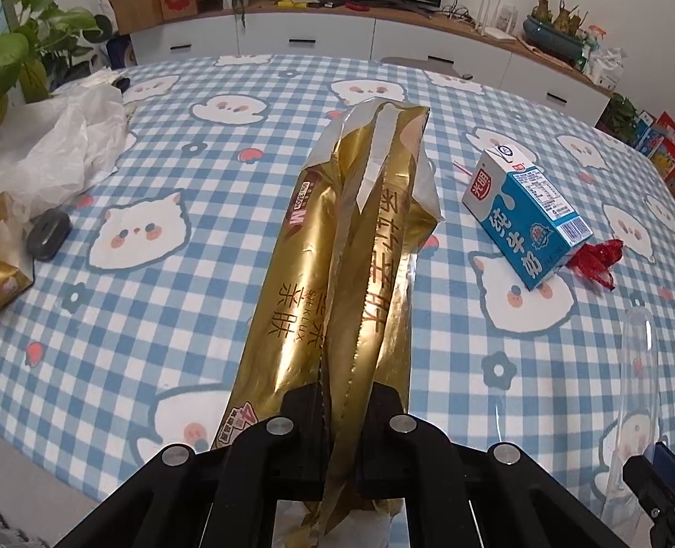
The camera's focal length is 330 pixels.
> From where this photo was taken, how far away is the long gold foil wrapper at (346, 273)? A rough figure will do. Spell it out.
Eight centimetres
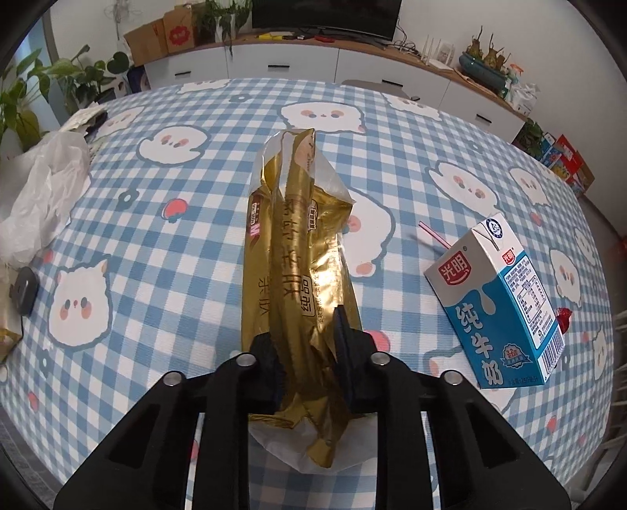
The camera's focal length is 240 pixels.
> From where this photo was taken, how far away is the gold snack wrapper at (292, 251)? A rough figure will do. Spell it out.
Ten centimetres
